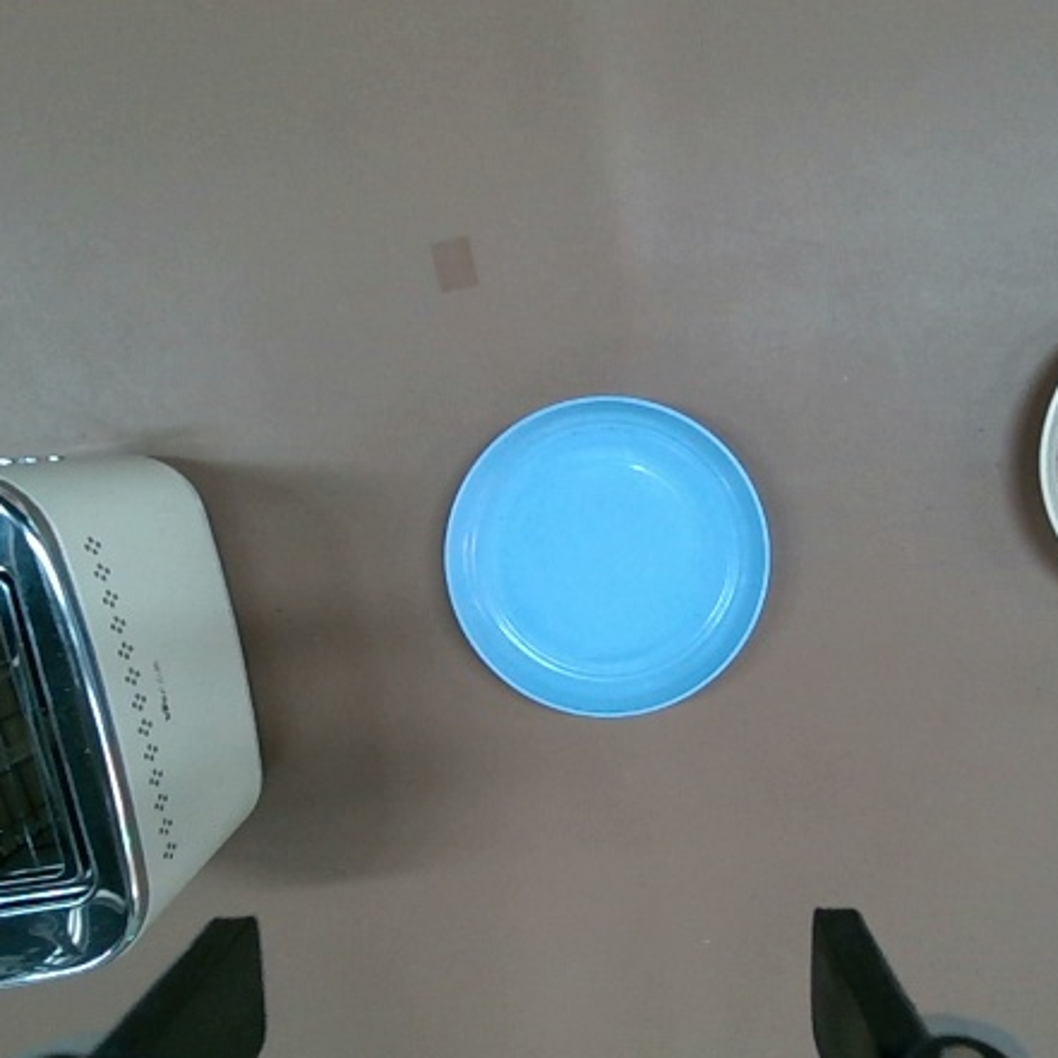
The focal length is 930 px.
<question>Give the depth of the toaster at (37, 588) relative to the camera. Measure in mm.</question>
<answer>Close to 413 millimeters.</answer>
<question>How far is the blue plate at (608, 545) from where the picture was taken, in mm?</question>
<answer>Depth: 585 millimeters.</answer>
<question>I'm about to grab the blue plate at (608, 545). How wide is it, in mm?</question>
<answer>About 200 millimeters, judging by the image.</answer>
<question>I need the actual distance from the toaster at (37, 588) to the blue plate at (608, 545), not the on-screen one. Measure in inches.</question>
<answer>Straight line: 12 inches.</answer>
